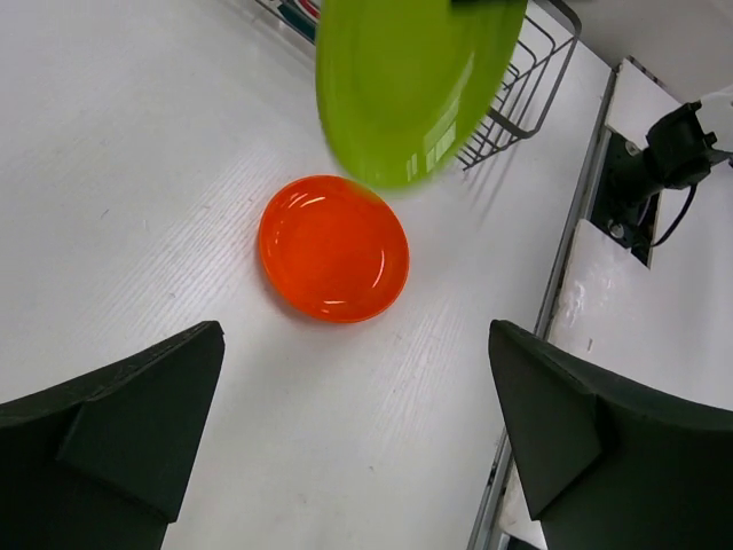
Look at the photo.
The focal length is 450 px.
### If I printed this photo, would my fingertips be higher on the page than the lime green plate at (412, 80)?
No

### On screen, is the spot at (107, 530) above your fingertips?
No

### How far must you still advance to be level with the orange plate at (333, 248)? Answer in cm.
21.9 cm

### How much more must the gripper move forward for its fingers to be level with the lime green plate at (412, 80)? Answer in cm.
13.5 cm

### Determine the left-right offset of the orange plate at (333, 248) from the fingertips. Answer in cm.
Left 2.8 cm

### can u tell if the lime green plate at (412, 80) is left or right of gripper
Right

